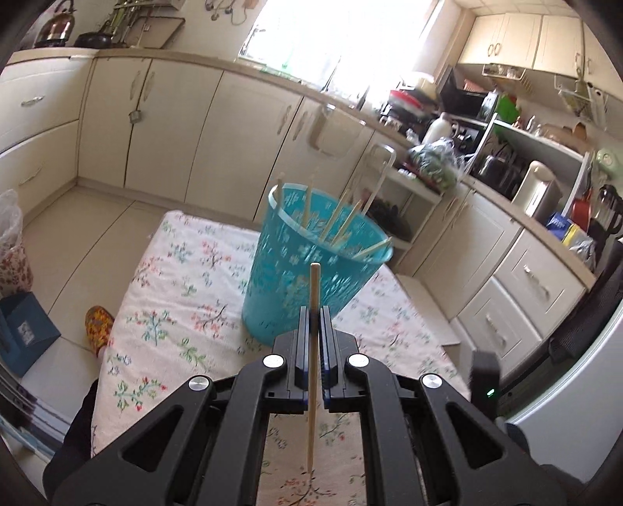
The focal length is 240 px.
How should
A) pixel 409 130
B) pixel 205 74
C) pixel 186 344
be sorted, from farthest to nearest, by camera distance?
pixel 409 130
pixel 205 74
pixel 186 344

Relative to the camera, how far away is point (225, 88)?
0.796 m

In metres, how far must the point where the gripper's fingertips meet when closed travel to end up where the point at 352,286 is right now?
0.094

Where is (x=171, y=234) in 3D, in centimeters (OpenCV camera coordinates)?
(-21.8, -2.9, 33.5)

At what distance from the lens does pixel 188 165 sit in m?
0.963

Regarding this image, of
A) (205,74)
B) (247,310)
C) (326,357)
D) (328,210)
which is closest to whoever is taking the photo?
(326,357)

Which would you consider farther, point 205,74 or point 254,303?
point 205,74

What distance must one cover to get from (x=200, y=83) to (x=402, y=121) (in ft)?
3.652

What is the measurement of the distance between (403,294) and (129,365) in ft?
1.659

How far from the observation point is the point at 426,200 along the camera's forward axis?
1093 mm

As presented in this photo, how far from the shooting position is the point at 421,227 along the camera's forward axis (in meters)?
1.100

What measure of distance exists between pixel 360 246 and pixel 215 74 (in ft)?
3.257

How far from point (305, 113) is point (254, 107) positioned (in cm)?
22.2

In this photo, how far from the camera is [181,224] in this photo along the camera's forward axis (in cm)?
36.5

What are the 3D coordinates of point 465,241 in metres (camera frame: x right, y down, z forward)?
(0.653, -0.046, 0.853)

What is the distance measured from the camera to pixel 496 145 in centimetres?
97.7

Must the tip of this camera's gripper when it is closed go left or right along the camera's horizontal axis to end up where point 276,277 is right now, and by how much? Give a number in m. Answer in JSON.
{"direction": "left", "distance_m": 0.030}

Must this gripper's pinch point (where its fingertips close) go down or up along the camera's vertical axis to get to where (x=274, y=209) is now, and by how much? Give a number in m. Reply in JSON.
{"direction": "up", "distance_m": 0.071}

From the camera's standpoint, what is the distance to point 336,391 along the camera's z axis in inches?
2.67

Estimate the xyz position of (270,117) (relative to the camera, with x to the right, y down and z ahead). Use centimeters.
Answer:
(-17.0, -58.4, 91.1)

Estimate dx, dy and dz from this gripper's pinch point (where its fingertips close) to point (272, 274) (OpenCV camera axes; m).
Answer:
(-0.033, -0.015, 0.086)

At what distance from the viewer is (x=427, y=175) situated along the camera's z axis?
35.34 inches

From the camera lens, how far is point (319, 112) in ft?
2.997

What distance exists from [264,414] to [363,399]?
3.2cm

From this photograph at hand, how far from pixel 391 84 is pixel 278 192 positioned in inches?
68.56

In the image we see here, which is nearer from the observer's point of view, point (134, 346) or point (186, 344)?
point (134, 346)

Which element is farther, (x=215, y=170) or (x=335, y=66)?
(x=335, y=66)
